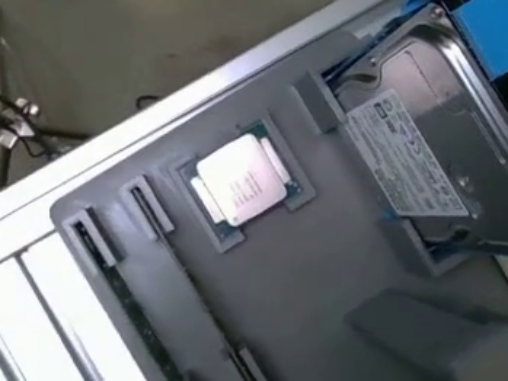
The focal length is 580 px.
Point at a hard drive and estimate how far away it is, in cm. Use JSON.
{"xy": [444, 151], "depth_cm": 22.5}
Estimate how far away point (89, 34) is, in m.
1.192
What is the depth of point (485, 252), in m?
0.252
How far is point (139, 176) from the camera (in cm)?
30.8
